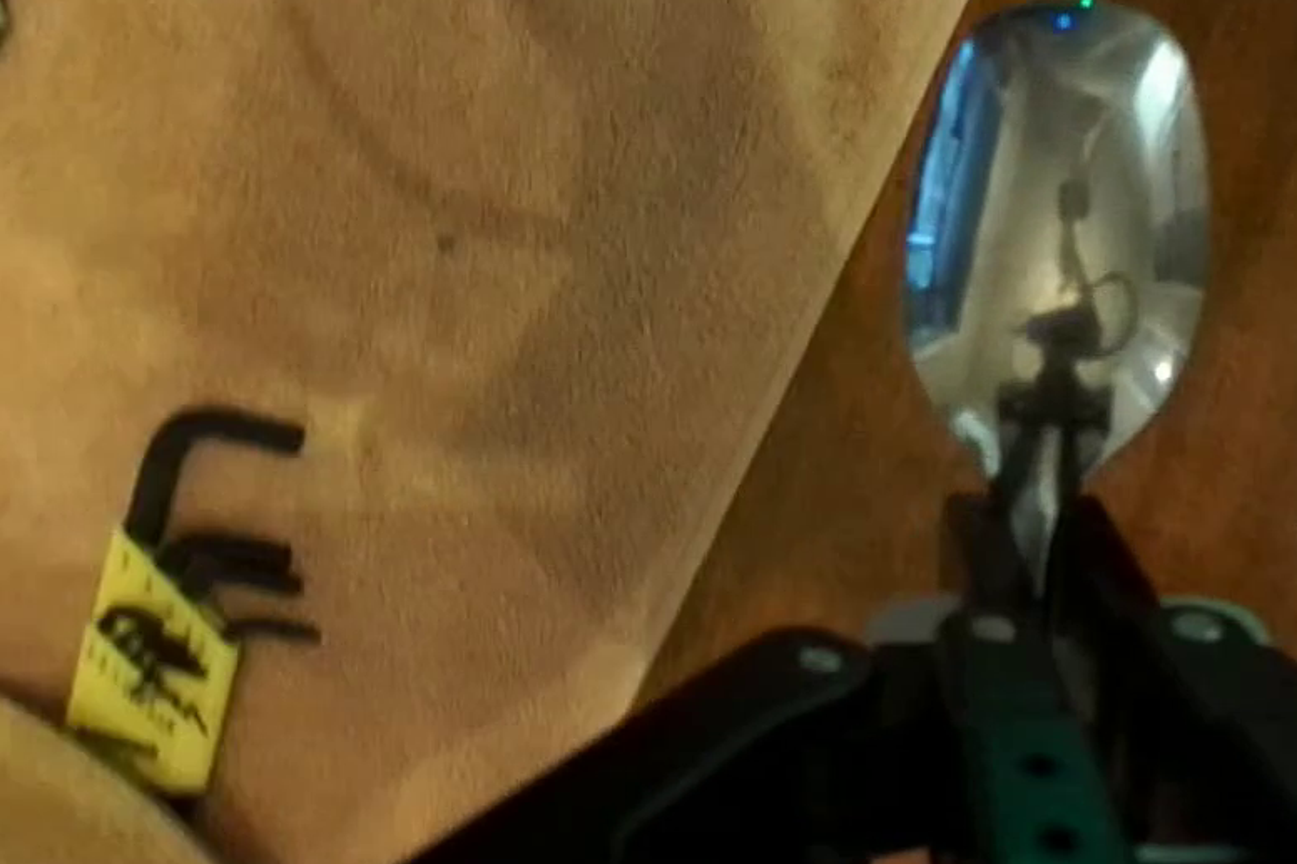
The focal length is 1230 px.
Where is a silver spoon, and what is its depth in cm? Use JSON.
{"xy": [1057, 238], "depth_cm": 16.3}
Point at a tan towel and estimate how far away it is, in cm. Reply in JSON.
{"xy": [425, 196], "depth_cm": 39.1}
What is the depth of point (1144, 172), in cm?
16.2
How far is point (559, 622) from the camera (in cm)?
37.4
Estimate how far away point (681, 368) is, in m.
0.373
